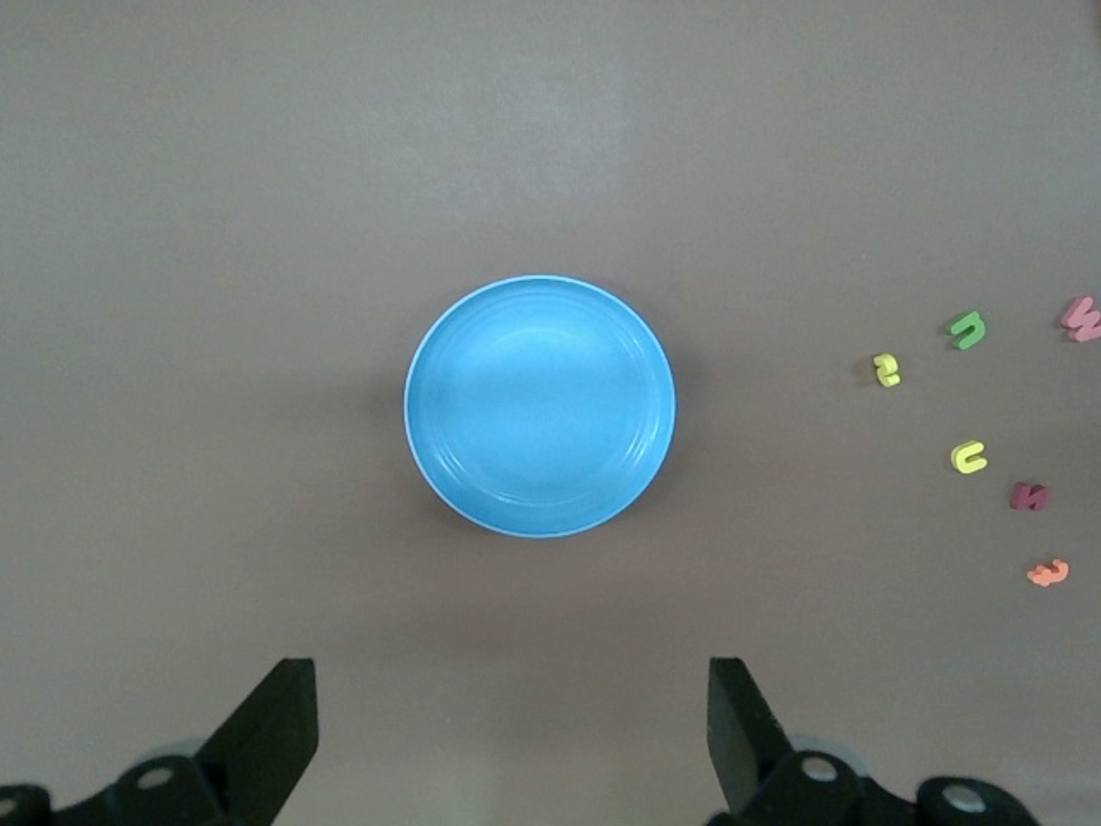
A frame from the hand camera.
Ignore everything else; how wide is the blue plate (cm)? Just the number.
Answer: 19.4
